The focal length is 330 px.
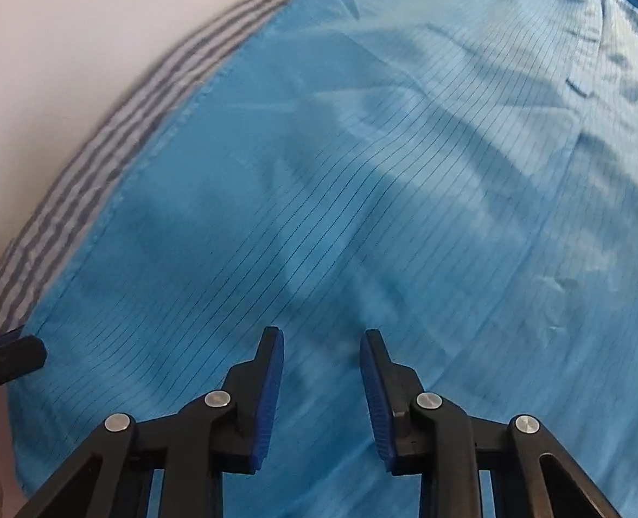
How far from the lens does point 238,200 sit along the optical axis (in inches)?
6.83

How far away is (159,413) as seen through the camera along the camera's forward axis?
136mm

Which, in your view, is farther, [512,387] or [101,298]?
[101,298]

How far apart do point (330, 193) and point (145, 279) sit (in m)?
0.110

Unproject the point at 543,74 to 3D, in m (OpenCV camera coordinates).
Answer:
(0.145, -0.117, 0.155)

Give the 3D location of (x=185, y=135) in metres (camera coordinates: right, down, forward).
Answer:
(-0.091, -0.084, 0.205)

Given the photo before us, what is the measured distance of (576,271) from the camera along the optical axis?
11.2 cm

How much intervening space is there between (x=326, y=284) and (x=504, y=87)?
0.157 metres

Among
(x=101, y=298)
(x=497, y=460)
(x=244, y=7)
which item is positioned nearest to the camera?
(x=497, y=460)

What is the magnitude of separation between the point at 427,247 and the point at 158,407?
14.4 cm

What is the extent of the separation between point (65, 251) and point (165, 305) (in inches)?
4.62

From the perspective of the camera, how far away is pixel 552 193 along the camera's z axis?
0.129m

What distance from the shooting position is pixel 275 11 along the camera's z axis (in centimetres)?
26.8

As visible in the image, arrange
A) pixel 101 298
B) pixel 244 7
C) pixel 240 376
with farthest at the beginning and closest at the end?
pixel 244 7, pixel 101 298, pixel 240 376

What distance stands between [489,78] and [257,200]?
6.24 inches

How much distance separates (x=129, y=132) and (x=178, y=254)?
0.475ft

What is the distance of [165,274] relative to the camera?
0.166 meters

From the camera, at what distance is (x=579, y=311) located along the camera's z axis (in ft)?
0.345

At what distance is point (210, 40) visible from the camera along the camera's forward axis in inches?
10.38

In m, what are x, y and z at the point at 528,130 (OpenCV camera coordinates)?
(0.113, -0.068, 0.146)

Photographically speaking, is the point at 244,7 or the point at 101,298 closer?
the point at 101,298

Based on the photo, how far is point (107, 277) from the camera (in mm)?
173
